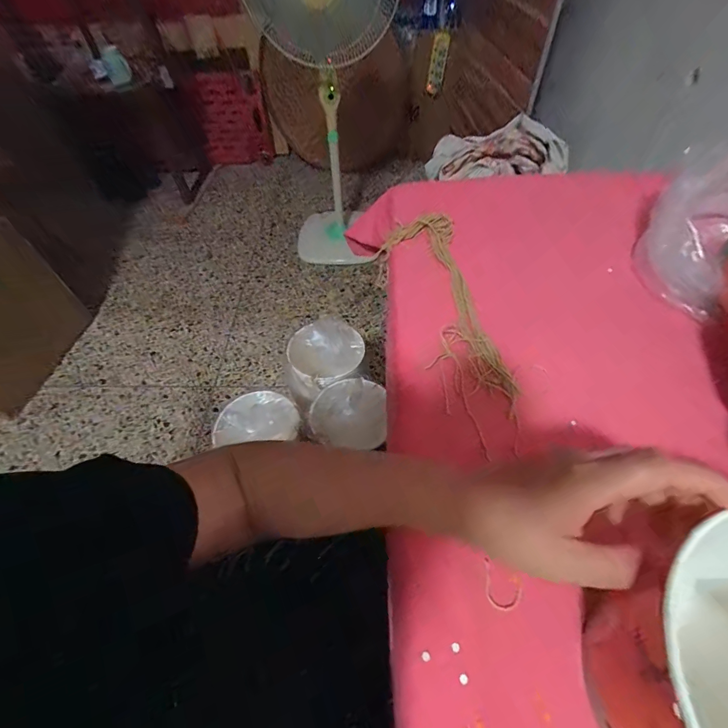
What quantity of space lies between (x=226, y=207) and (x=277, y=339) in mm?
1093

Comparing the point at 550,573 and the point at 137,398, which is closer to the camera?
the point at 550,573

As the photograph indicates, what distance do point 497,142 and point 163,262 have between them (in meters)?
1.48

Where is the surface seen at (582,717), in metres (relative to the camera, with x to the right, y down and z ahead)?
(0.139, 0.224, 0.240)

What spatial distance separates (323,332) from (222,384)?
677 mm

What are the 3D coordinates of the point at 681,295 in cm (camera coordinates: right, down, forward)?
(37.2, -8.0, 44.2)

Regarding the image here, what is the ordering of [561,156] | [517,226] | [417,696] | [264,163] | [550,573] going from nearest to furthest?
[550,573] → [417,696] → [517,226] → [561,156] → [264,163]

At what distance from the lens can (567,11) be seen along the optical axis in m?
1.03

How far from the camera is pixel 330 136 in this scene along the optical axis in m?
1.48

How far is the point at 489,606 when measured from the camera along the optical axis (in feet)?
0.91

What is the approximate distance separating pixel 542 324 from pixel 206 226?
76.65 inches

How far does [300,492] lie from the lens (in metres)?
0.31

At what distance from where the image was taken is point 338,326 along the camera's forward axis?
821 millimetres

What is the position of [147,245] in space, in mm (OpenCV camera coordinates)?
(-1120, -614, 1950)

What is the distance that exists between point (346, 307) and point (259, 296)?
1.205 ft

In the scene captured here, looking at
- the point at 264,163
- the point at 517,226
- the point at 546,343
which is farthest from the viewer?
the point at 264,163

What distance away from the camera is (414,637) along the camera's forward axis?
26.9 cm

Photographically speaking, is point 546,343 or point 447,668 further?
point 546,343

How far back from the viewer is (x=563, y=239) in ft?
2.51

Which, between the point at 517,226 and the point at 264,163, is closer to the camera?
the point at 517,226

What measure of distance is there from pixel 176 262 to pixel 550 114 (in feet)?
5.27

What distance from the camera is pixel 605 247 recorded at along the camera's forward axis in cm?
75.6

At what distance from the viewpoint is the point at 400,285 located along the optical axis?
1.604 ft
